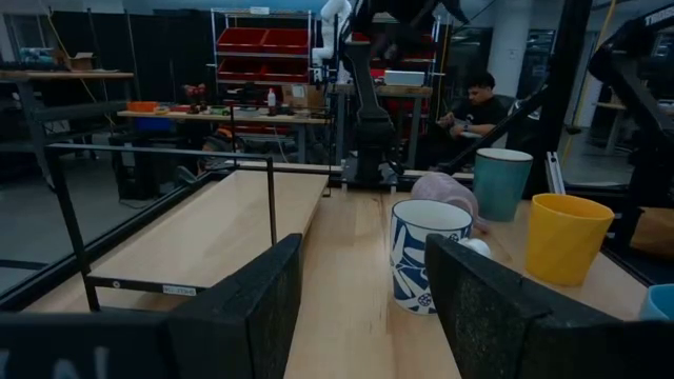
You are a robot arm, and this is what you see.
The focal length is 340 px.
Is the spot at [376, 351] at less than 0.15 m from the camera?
No.

How far off is the spot at [303, 47] from the spot at [161, 310]? Reply in plain English.
About 3.95 m.

Find the depth of the spot at [553, 268]. Reply in plain English.
0.43 m.

Does the spot at [100, 67] appear closer to the camera than the spot at [246, 104] in this picture?
No.

